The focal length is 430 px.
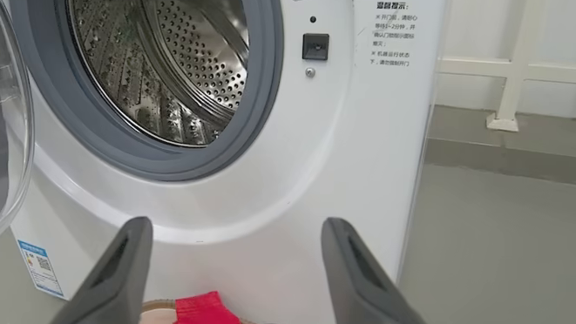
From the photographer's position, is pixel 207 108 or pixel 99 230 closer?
pixel 99 230

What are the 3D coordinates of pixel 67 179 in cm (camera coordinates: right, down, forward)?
(-31.3, 2.4, 56.6)

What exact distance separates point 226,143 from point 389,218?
182 millimetres

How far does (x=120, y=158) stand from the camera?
1.740 feet

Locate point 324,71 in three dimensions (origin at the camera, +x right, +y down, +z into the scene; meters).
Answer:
(0.029, -0.080, 0.397)

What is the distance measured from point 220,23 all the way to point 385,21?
0.518 m

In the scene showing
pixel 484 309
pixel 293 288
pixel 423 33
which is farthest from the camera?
pixel 484 309

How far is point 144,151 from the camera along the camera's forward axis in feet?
1.784

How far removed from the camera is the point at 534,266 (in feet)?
2.856

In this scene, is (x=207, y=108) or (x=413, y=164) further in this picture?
(x=207, y=108)

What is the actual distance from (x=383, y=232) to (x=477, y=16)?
3.425 ft

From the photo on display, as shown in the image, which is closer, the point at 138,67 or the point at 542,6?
the point at 138,67

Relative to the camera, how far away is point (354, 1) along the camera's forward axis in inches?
13.69

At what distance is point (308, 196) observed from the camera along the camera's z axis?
1.423 ft

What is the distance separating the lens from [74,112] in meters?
0.529

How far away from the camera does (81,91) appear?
0.561m

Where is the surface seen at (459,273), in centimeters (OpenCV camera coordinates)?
(31.6, 21.0, 84.5)

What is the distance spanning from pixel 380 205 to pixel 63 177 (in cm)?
43.0

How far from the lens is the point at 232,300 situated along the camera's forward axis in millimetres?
538

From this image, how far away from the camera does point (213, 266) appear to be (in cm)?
52.1

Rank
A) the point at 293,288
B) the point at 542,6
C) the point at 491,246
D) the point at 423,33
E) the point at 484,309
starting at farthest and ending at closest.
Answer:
the point at 542,6
the point at 491,246
the point at 484,309
the point at 293,288
the point at 423,33

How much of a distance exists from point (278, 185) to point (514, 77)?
3.244ft

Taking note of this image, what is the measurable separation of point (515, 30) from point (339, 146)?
106.3cm
